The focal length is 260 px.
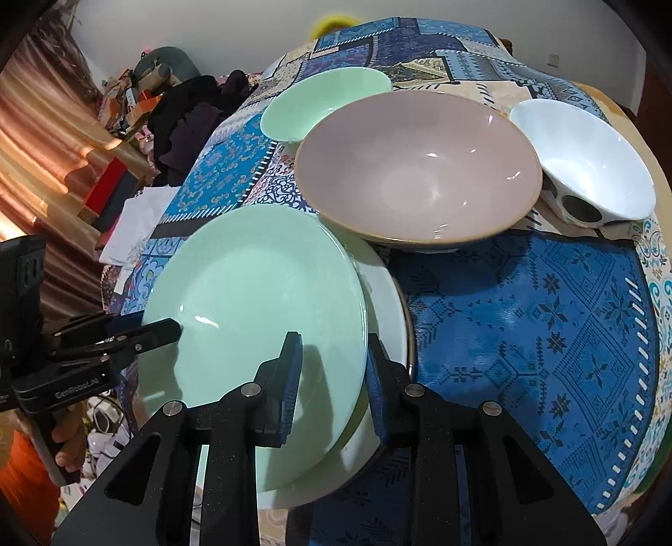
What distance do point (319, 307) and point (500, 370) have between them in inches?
3.97

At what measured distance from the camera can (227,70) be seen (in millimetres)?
1129

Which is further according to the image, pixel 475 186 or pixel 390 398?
pixel 475 186

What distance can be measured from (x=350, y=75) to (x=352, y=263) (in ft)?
0.812

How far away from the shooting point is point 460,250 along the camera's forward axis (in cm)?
14.5

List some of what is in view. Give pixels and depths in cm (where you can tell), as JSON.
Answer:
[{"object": "white bowl", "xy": [584, 155]}, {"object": "mint green bowl", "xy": [318, 100], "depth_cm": 25.8}, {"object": "white plate", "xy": [387, 318], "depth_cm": 11.7}, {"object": "taupe bowl", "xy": [420, 167], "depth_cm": 18.5}, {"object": "mint green plate", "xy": [256, 303], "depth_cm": 15.2}]

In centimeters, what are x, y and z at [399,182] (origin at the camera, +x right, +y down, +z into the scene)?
(5.4, -7.4, 18.4)

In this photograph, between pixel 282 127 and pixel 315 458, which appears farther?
pixel 282 127

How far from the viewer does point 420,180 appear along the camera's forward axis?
0.589ft

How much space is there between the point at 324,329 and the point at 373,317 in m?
0.024

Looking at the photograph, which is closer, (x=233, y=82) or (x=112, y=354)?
(x=112, y=354)

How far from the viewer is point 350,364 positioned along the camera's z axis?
0.108 m

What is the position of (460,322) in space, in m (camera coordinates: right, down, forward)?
(0.071, 0.024, 0.127)

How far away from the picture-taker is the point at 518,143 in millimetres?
115

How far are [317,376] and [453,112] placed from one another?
0.658 ft

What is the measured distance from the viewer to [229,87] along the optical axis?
0.610 meters

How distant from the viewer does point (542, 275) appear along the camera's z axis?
118mm

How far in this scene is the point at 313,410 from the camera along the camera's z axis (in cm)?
10.8
